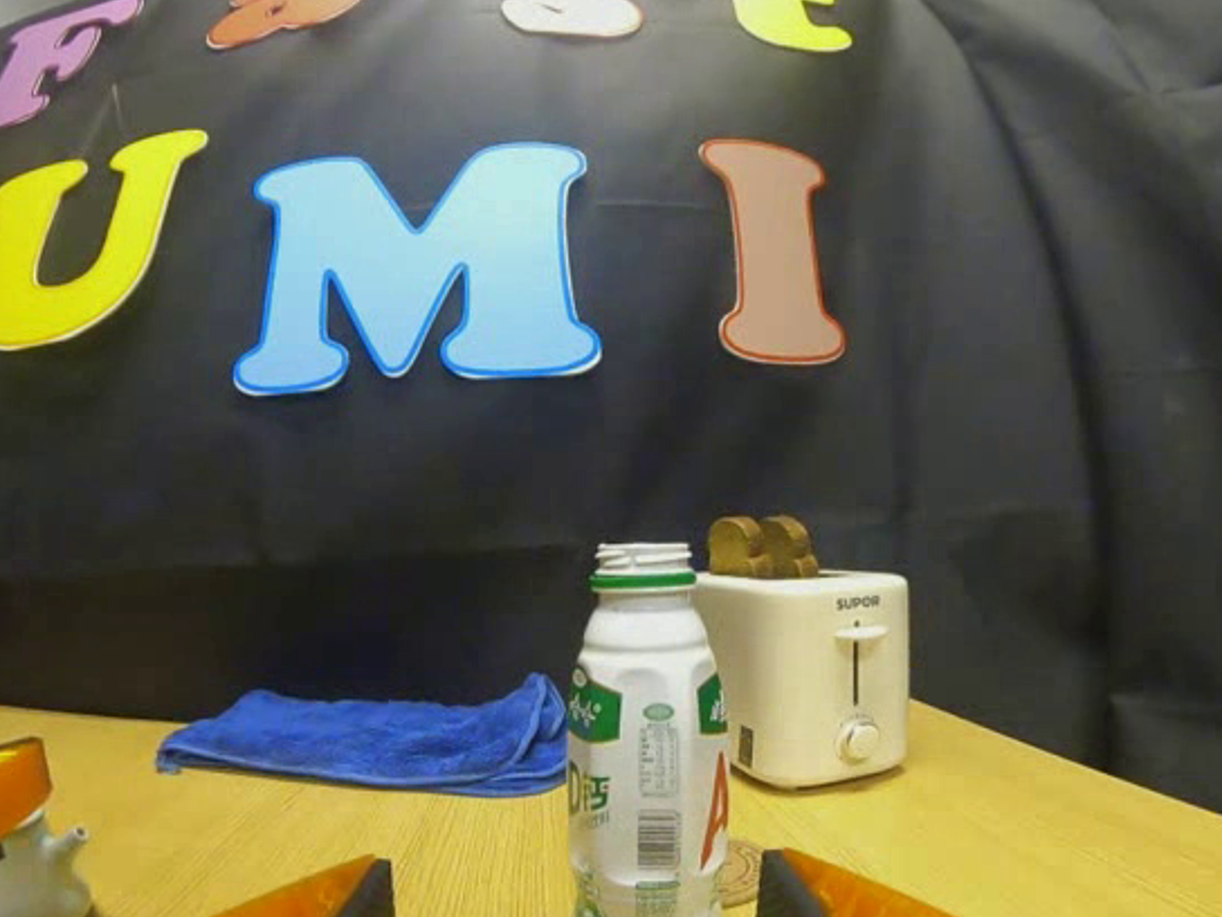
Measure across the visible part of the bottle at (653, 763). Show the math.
Real span: about 5.7 cm
Edge pixels: (569, 763), (728, 763)
Span in the image = 728 - 569 = 159 px
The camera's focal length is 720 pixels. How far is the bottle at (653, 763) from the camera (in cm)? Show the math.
Distance from the camera = focal length * real span / span in the image = 720 * 5.7 / 159 = 25.8 cm
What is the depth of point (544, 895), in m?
0.325
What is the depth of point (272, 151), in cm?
62.1
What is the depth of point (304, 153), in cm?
62.5
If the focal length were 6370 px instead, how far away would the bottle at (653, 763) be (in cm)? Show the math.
Distance from the camera = focal length * real span / span in the image = 6370 * 5.7 / 159 = 228.4 cm
